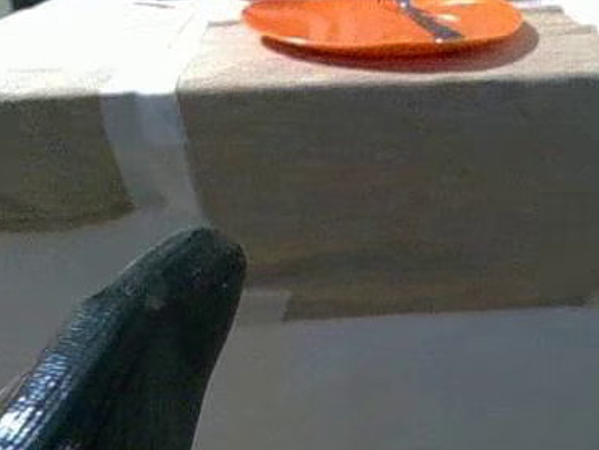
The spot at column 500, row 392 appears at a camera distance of 0.57 metres.
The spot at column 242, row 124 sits 0.43 metres from the camera.
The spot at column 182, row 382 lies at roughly 0.08 metres from the camera.
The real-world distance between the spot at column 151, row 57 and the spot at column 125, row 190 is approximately 0.11 metres.
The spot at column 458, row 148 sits 0.44 metres from the camera.
